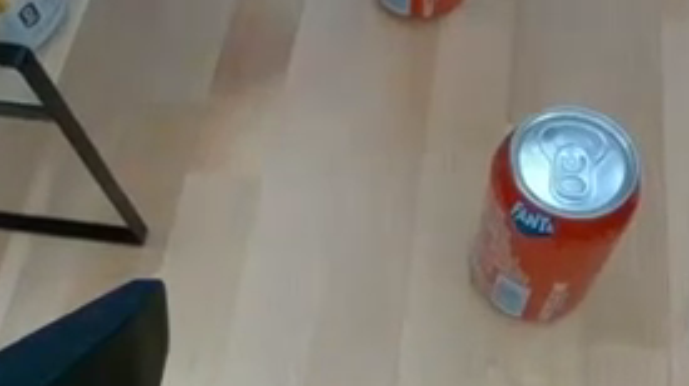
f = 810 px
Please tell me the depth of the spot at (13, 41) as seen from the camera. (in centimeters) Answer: Looks like 33.4 cm.
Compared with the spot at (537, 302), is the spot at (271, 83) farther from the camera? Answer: Yes
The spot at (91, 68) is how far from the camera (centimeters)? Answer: The spot at (91, 68) sits about 52.9 cm away.
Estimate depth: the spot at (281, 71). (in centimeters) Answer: That's 52.1 cm.
